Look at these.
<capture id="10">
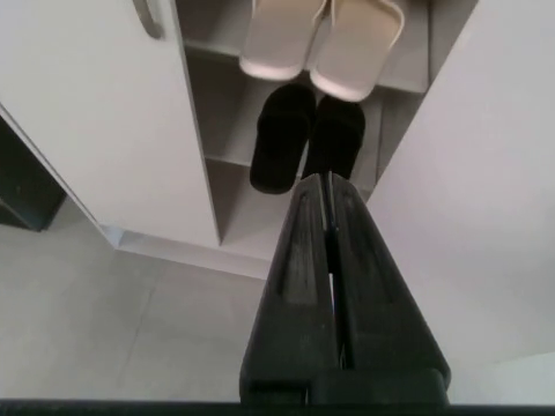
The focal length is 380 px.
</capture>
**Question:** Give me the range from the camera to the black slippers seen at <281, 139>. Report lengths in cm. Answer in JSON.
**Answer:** {"estimate_cm": 64.2}

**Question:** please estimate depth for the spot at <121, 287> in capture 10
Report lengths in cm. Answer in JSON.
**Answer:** {"estimate_cm": 90.2}

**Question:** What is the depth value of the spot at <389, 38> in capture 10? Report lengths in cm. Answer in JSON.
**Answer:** {"estimate_cm": 45.1}

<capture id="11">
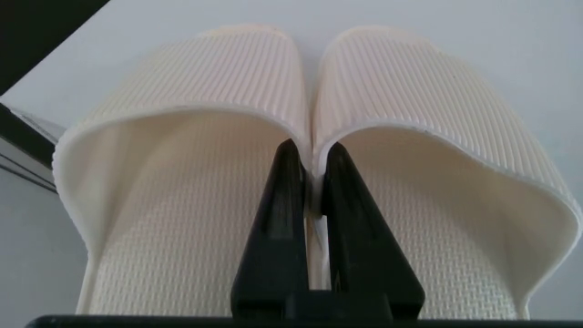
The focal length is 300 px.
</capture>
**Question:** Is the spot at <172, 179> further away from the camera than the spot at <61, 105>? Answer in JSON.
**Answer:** {"estimate": false}

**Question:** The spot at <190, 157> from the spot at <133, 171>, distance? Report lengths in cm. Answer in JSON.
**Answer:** {"estimate_cm": 3.1}

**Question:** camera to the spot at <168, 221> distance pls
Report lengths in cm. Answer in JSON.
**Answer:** {"estimate_cm": 15.8}

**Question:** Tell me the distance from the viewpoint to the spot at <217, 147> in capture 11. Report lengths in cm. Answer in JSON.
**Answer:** {"estimate_cm": 17.6}

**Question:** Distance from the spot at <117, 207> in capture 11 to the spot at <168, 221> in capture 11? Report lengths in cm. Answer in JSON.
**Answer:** {"estimate_cm": 2.6}

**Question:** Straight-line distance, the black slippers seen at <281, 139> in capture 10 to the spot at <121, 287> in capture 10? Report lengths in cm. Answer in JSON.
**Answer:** {"estimate_cm": 54.3}

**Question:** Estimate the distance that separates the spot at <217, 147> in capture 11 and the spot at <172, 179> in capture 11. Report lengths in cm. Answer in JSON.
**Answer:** {"estimate_cm": 3.2}

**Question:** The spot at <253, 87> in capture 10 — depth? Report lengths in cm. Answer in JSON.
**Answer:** {"estimate_cm": 70.4}

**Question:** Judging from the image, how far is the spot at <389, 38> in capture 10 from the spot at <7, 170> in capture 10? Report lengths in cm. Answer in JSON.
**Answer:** {"estimate_cm": 82.2}

